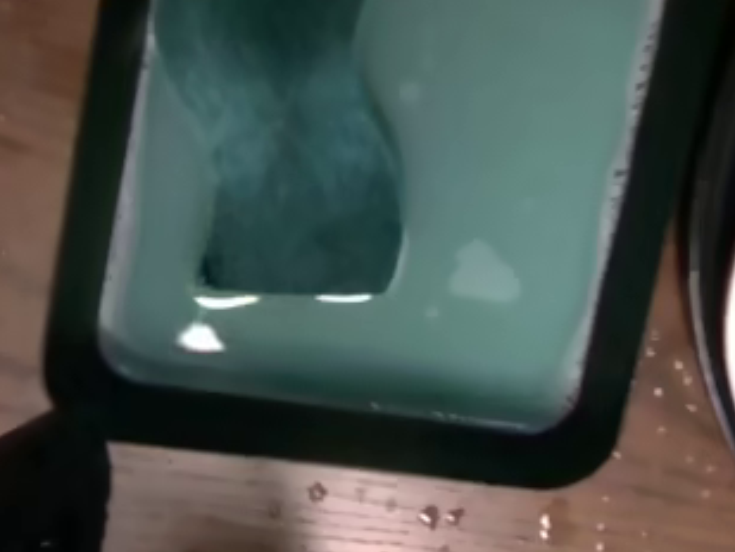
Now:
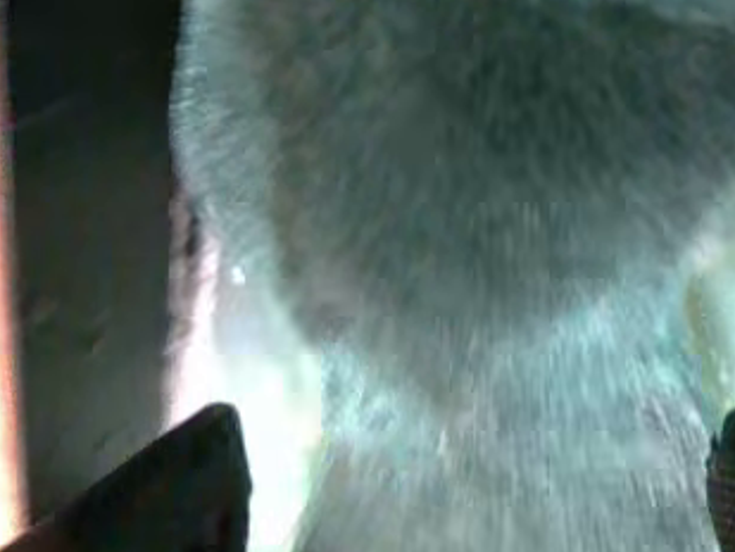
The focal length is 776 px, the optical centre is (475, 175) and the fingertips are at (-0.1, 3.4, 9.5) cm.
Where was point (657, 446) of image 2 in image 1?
[364, 148]
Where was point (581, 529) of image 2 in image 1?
[338, 189]
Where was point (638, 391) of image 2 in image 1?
[353, 124]
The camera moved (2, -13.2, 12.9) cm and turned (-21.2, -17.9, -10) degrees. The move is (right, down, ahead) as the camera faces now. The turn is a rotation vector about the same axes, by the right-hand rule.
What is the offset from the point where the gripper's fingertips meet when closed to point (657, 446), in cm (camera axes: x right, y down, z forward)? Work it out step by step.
Same point in image 1: (364, 148)
Lens distortion: small
With the camera's turn undone = (364, 148) rotated by (21.2, 17.9, 10) degrees = (646, -158)
Parallax in y = -158 − 446 = -604 px
Pixels from centre = -158 − 175 = -333 px
Depth = (focal length × move down − pixels from centre × move ahead) / parallax = (776 × (-13.2) − (-333) × 12.9) / (-604) = (-10243.2 − (-4295.7)) / (-604) = -5947.5 / (-604) = 9.8 cm
Right of the camera = (x − centre x) × depth / focal length = (657 − 475) × 9.8 / 776 = 2.3 cm
Down from the camera = (y − centre y) × depth / focal length = (446 − 175) × 9.8 / 776 = 3.4 cm
From the fingertips = (right, down, depth) − fingertips = (2.3, 3.4, 9.8) − (-0.1, 3.4, 9.5) = (2.4, 0.0, 0.3) cm
Between the fingers? maybe
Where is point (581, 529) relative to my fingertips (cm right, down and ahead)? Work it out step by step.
Same point in image 1: (338, 189)
Lens distortion: small
With the camera's turn undone = (338, 189) rotated by (21.2, 17.9, 10) degrees = (610, -114)
Parallax in y = -114 − 529 = -643 px
Pixels from centre = -114 − 175 = -289 px
Depth = (focal length × move down − pixels from centre × move ahead) / parallax = (776 × (-13.2) − (-289) × 12.9) / (-643) = (-10243.2 − (-3728.1)) / (-643) = -6515.1 / (-643) = 10.1 cm
Right of the camera = (x − centre x) × depth / focal length = (581 − 475) × 10.1 / 776 = 1.4 cm
Down from the camera = (y − centre y) × depth / focal length = (529 − 175) × 10.1 / 776 = 4.6 cm
From the fingertips = (right, down, depth) − fingertips = (1.4, 4.6, 10.1) − (-0.1, 3.4, 9.5) = (1.5, 1.2, 0.6) cm
Between the fingers? maybe
